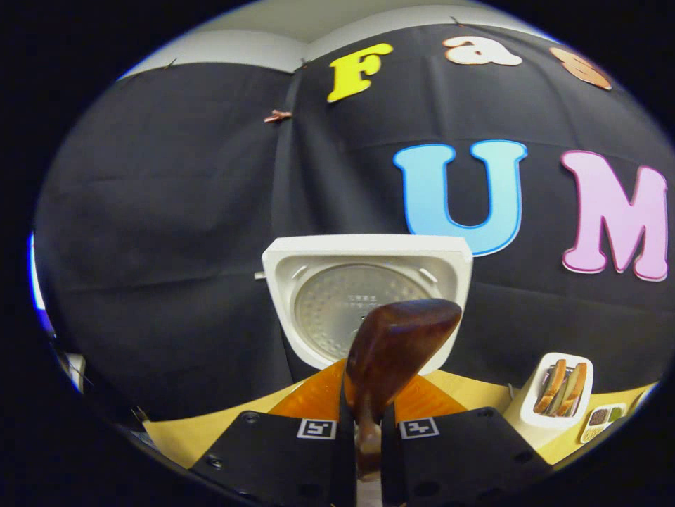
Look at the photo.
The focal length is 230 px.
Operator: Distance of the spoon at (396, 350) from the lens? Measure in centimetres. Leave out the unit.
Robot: 6.4
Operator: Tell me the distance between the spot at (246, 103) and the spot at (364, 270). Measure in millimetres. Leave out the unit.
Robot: 862
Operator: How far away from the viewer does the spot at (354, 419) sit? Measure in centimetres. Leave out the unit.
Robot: 7.2
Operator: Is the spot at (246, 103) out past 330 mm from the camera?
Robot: Yep.
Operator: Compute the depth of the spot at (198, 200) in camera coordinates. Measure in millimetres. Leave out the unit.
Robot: 691
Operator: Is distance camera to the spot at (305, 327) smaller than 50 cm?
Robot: Yep.
